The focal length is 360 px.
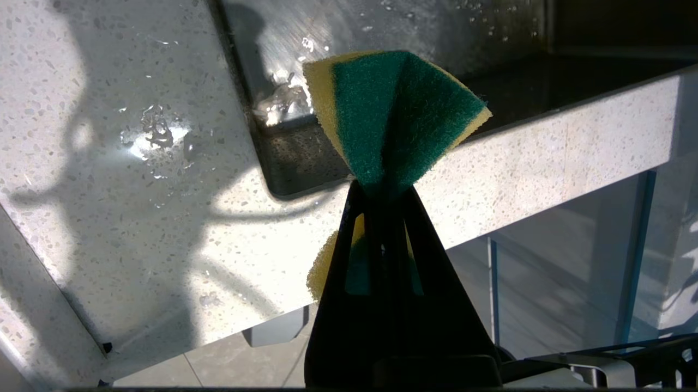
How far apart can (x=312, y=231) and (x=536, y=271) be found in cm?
67.8

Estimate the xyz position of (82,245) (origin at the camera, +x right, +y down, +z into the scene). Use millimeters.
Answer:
(-181, 28, 243)

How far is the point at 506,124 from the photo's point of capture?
326 millimetres

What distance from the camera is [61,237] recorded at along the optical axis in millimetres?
237

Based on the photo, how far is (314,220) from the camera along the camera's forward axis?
0.29 meters

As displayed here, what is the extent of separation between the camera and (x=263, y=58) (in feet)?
1.43

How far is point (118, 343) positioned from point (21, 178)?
13.8 centimetres

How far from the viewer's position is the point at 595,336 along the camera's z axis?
0.68 meters

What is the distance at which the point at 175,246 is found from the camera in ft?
0.86

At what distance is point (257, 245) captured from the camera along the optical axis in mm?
282

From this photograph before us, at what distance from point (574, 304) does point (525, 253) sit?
0.463 feet

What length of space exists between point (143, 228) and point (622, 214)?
2.144 ft

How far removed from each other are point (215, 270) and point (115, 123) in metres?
0.12

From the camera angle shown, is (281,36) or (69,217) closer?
(69,217)

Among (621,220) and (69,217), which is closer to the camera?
(69,217)

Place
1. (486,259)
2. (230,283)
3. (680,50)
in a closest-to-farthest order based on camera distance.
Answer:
(230,283) < (680,50) < (486,259)

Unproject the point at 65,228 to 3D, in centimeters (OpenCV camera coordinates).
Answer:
(-18.7, 1.6, 23.6)

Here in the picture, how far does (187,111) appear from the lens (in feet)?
0.77

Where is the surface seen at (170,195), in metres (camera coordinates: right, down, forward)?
(-0.123, -0.006, 0.250)

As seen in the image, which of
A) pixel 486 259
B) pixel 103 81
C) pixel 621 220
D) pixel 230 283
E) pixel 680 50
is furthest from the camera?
pixel 486 259

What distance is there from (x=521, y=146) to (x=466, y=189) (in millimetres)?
67

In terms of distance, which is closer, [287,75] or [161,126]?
[161,126]

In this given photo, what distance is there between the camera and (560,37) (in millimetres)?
525
